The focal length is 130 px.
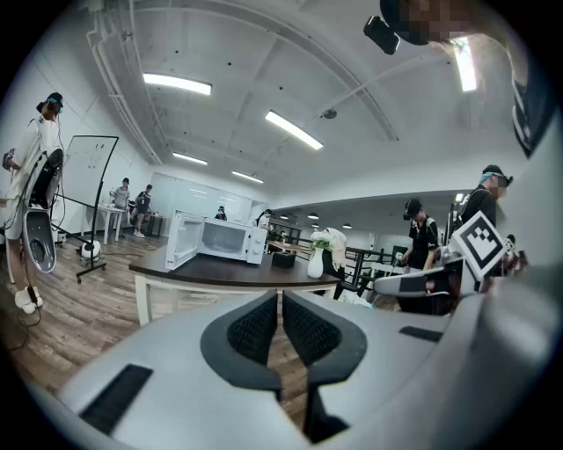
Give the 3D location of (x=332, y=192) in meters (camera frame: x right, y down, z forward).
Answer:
(1.483, -0.945, 3.609)

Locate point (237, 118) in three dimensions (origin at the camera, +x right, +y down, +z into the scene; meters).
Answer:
(-1.214, -2.949, 2.983)

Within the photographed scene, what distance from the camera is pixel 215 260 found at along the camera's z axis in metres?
0.770

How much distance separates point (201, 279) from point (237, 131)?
178.23 inches

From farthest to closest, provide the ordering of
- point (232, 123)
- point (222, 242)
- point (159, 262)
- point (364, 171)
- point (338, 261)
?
point (232, 123) → point (364, 171) → point (338, 261) → point (222, 242) → point (159, 262)

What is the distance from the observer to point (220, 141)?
13.384 ft

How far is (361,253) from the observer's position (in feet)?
8.033

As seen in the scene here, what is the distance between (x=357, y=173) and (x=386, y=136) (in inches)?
44.02

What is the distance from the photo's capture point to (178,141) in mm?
3777

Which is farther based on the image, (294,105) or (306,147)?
(306,147)

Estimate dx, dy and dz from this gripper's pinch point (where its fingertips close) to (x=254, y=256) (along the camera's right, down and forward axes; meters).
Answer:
(-0.188, 0.160, 0.770)

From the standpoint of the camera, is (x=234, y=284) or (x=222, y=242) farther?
(x=222, y=242)

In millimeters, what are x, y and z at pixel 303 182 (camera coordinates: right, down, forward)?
(814, -1590, 4785)

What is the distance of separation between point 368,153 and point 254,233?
3.431 metres

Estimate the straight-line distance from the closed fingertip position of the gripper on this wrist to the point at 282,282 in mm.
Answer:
606

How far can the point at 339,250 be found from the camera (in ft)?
4.361

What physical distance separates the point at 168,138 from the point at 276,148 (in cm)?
420.6

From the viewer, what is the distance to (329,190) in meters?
3.724

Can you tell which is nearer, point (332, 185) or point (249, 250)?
point (249, 250)

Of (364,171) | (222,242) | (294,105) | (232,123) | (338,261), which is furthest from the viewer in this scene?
(232,123)

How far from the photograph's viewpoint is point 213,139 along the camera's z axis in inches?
157.09

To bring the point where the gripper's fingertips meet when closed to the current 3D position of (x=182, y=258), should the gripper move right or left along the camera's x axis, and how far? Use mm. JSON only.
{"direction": "left", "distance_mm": 478}

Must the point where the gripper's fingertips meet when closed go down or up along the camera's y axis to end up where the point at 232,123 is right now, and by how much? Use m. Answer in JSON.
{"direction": "up", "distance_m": 3.033}

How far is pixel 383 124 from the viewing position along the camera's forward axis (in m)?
1.904

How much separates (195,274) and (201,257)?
29.0cm

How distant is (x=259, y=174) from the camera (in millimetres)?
5917

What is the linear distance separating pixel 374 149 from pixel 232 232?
3554 mm
